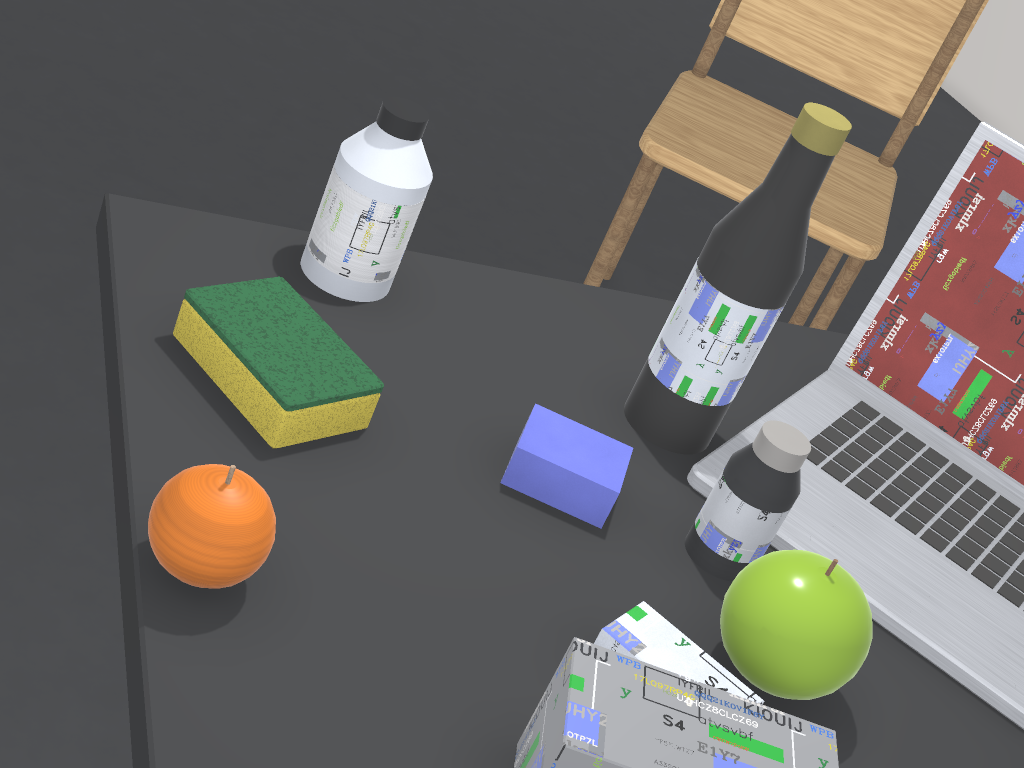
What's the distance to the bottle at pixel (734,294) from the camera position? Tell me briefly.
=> Around 981 mm.
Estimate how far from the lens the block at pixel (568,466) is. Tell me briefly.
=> Close to 939 mm.
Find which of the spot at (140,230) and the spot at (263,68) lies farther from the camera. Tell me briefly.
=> Farther: the spot at (263,68)
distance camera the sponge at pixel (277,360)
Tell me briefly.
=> Its depth is about 909 mm.
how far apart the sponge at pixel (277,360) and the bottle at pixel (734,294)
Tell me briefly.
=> Estimated: 274 mm.
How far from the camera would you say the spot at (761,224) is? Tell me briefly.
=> That's 966 mm.
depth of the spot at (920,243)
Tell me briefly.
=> 1139 mm.
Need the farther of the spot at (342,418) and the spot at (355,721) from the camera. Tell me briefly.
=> The spot at (342,418) is deeper.
